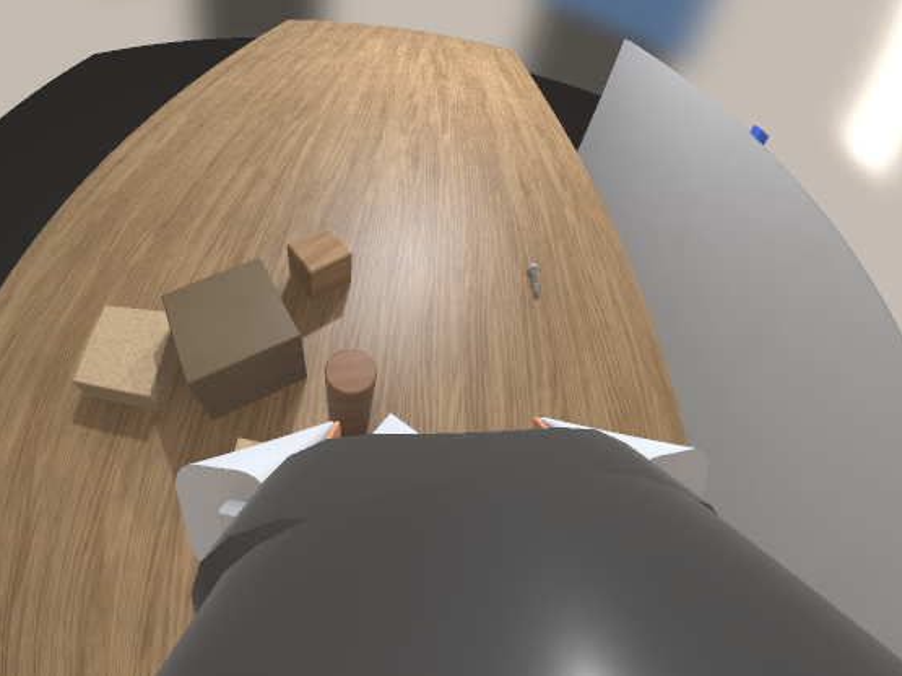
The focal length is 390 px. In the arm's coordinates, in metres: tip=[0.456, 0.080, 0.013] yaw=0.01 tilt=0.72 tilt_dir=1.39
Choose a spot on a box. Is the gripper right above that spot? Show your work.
Box: pixel (234, 338)
Where the gripper would land if lowered vertically: (420, 459)
Error right in the picture ≈ -0.095 m
Error up in the picture ≈ 0.051 m
Picture right, in the arm's axes = (cos(yaw), sin(yaw)) = (cos(0.01), sin(0.01)) = (1.000, 0.010)
Picture up, in the arm's axes = (-sin(yaw), cos(yaw)) = (-0.010, 1.000)
Move = error right × picture right + error up × picture up = -0.095 × (1.000, 0.010) + 0.051 × (-0.010, 1.000) = (-0.096, 0.050) m
Goal = tip + move = (0.456, 0.080) + (-0.096, 0.050) = (0.360, 0.130) m
Length of the move = √((-0.096)² + 0.050²) = 0.108 m
Lined up (within 0.02 m)? 0.108 ≥ 0.02, so no
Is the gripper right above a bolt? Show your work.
Bolt: pixel (533, 277)
Where the gripper would land if lowered vertically: (420, 459)
Error right in the picture ≈ 0.101 m
Error up in the picture ≈ 0.157 m
Picture right, in the arm's axes = (cos(yaw), sin(yaw)) = (cos(0.01), sin(0.01)) = (1.000, 0.010)
Picture up, in the arm's axes = (-sin(yaw), cos(yaw)) = (-0.010, 1.000)
Move = error right × picture right + error up × picture up = 0.101 × (1.000, 0.010) + 0.157 × (-0.010, 1.000) = (0.099, 0.158) m
Goal = tip + move = (0.456, 0.080) + (0.099, 0.158) = (0.555, 0.238) m
Length of the move = √(0.099² + 0.158²) = 0.186 m
Lined up (within 0.02 m)? 0.186 ≥ 0.02, so no
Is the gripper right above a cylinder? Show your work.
Cylinder: pixel (350, 390)
Where the gripper would land if lowered vertically: (420, 459)
Error right in the picture ≈ -0.034 m
Error up in the picture ≈ 0.020 m
Picture right, in the arm's axes = (cos(yaw), sin(yaw)) = (cos(0.01), sin(0.01)) = (1.000, 0.010)
Picture up, in the arm's axes = (-sin(yaw), cos(yaw)) = (-0.010, 1.000)
Move = error right × picture right + error up × picture up = -0.034 × (1.000, 0.010) + 0.020 × (-0.010, 1.000) = (-0.034, 0.020) m
Goal = tip + move = (0.456, 0.080) + (-0.034, 0.020) = (0.422, 0.100) m
Length of the move = √((-0.034)² + 0.020²) = 0.039 m
Lined up (within 0.02 m)? 0.039 ≥ 0.02, so no
